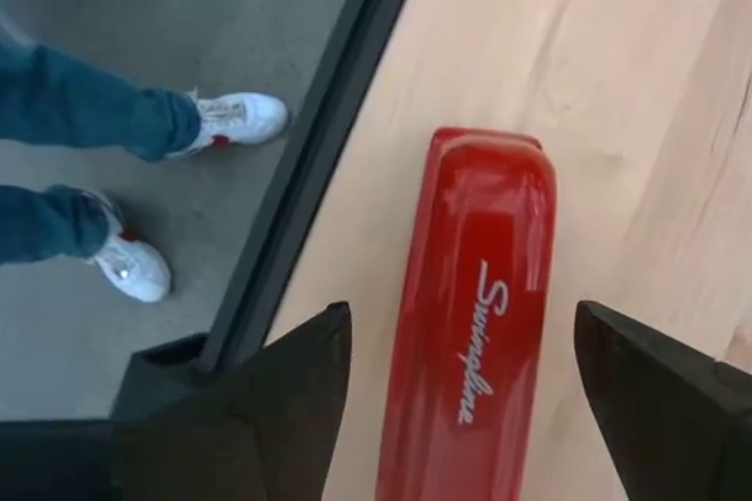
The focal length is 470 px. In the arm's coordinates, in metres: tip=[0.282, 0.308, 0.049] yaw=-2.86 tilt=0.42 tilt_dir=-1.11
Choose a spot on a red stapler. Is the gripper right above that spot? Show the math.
Red stapler: at (470, 326)
Going straight down, the gripper lands at: (469, 321)
Offset right in the picture ~ 0.000 m
Offset up in the picture ~ 0.000 m
Picture right, in the arm's axes = (cos(yaw), sin(yaw)) = (cos(-2.86), sin(-2.86)) = (-0.961, -0.278)
Picture up, in the arm's axes = (-sin(yaw), cos(yaw)) = (0.278, -0.961)
Move = offset right * picture right + offset up * picture up = 0.000 * (-0.961, -0.278) + 0.000 * (0.278, -0.961) = (0.000, 0.000) m
Target = tip + move = (0.282, 0.308) + (0.000, 0.000) = (0.282, 0.308) m
Length of the move = sqrt(0.000**2 + 0.000**2) = 0.000 m
Lined up (within 0.02 m)? 0.000 < 0.02, so yes
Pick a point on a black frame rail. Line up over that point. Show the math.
Black frame rail: at (311, 167)
Going straight down, the gripper lands at: (469, 321)
Offset right in the picture ~ -0.054 m
Offset up in the picture ~ 0.048 m
Picture right, in the arm's axes = (cos(yaw), sin(yaw)) = (cos(-2.86), sin(-2.86)) = (-0.961, -0.278)
Picture up, in the arm's axes = (-sin(yaw), cos(yaw)) = (0.278, -0.961)
Move = offset right * picture right + offset up * picture up = -0.054 * (-0.961, -0.278) + 0.048 * (0.278, -0.961) = (0.065, -0.031) m
Target = tip + move = (0.282, 0.308) + (0.065, -0.031) = (0.347, 0.277) m
Length of the move = sqrt(0.065**2 + (-0.031)**2) = 0.072 m
Lined up already (within 0.02 m)? 0.072 >= 0.02, so no
